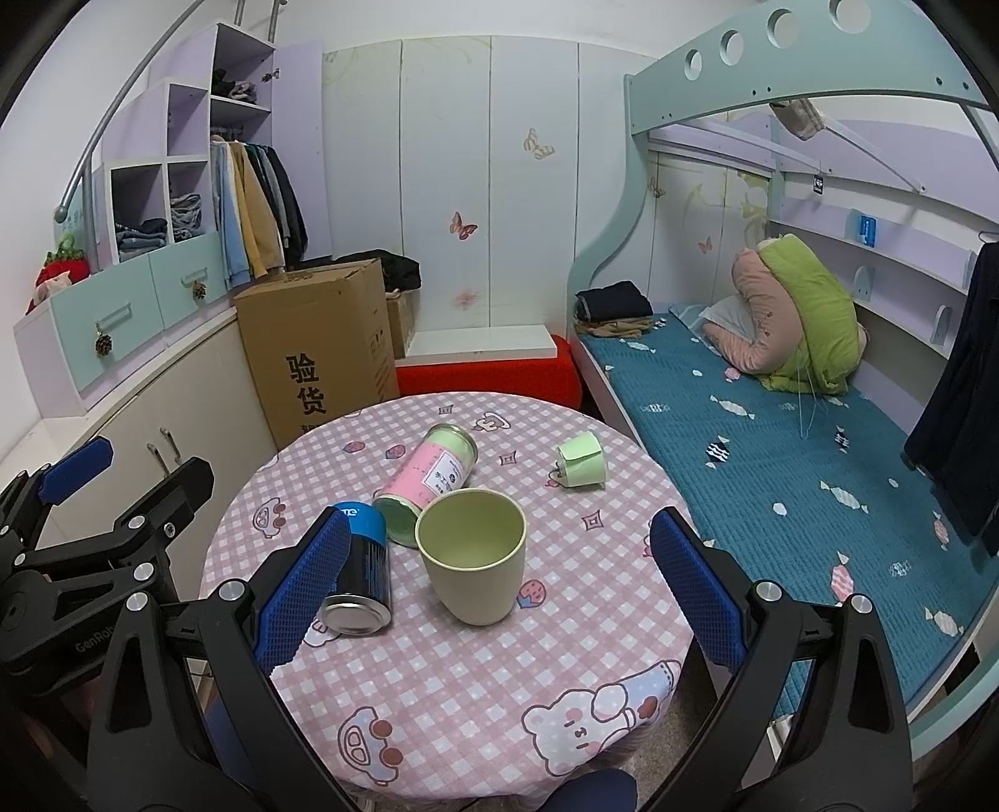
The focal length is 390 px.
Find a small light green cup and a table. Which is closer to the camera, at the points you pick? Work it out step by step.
Small light green cup: at (584, 461), depth ≈ 41.6 cm
Table: at (450, 688), depth ≈ 24.1 cm
Compare the depths: 24.1 < 41.6
Answer: table
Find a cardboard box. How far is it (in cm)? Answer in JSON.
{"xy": [319, 356], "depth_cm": 112.0}
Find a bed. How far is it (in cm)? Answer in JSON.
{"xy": [781, 450], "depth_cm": 89.4}
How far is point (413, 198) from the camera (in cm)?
153.7
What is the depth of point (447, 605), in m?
0.282
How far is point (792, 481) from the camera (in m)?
0.784
